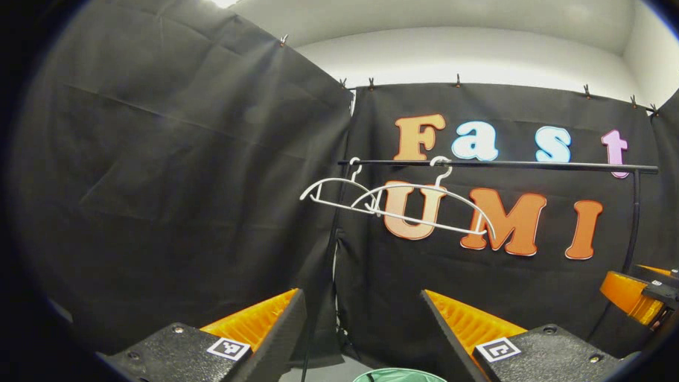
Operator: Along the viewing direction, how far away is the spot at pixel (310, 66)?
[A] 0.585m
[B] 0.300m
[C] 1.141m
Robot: [C] 1.141m
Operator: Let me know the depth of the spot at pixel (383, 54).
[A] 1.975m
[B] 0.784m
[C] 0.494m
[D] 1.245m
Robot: [A] 1.975m
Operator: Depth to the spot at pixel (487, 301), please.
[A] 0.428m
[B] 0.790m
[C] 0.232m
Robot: [B] 0.790m
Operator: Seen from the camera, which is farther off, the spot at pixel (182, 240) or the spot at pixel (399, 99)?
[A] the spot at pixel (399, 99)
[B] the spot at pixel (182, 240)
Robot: [A] the spot at pixel (399, 99)
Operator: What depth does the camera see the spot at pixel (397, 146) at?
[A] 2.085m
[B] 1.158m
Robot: [B] 1.158m
